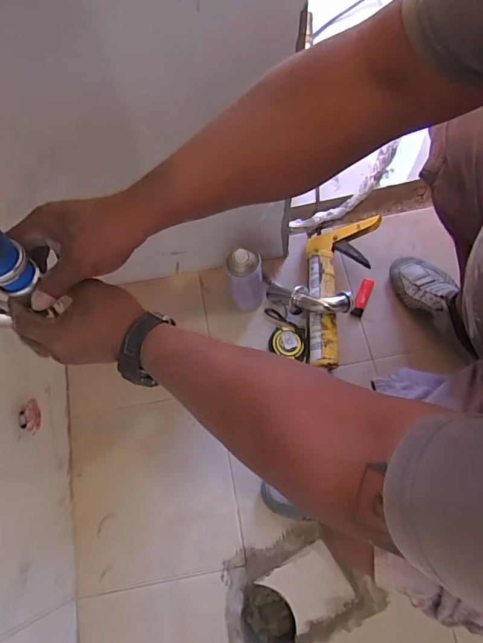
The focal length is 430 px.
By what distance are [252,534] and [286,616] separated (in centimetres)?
15.7

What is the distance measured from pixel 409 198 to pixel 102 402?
78.8cm

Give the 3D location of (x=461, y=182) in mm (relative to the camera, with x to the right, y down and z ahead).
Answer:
(319, -202, 629)

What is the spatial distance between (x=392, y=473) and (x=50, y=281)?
1.064 feet

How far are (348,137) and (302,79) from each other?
5.9 centimetres

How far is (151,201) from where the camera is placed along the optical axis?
0.385 meters

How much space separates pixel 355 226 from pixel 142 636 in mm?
821

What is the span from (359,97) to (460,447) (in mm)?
263

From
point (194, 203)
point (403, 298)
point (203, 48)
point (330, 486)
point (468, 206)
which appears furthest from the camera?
point (403, 298)

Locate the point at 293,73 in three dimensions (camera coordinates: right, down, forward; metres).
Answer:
(0.041, -0.195, 0.342)

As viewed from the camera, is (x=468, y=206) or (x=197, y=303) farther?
(x=197, y=303)

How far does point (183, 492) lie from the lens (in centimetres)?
79.6

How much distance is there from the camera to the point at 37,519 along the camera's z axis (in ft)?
2.164

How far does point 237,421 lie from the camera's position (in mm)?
321

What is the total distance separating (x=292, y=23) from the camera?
469 mm

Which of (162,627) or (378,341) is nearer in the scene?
(162,627)

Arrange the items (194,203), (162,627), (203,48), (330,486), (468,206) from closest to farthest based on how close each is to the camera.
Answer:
(330,486), (194,203), (203,48), (468,206), (162,627)

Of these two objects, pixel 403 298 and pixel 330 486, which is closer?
pixel 330 486

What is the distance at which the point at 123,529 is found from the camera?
77.3 cm

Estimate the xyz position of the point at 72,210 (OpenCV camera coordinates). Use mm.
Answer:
(-149, -98, 382)

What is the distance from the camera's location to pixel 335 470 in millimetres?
267

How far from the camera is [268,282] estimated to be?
0.900 m

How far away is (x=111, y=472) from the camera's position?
2.646ft
